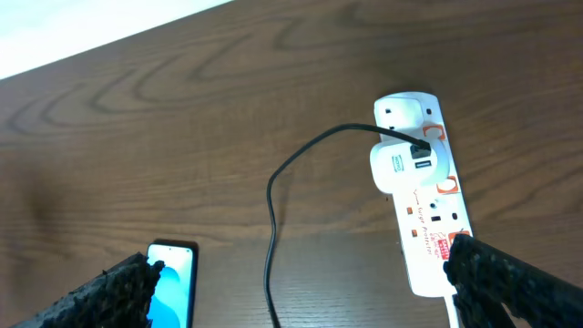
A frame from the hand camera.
fingertips to the phone at (x=170, y=311), forward component along the approach axis only? (in inches) Leave out the unit.
7.3

Measure the sideways offset of the phone at (x=170, y=311) from the jaws. (in inches) Leave out the unit. Positive means right.
-5.9

wrist camera vertical offset from the tool axis to the phone at (x=170, y=311)
(in inches) Leave out the unit. Positive means up.
-10.0

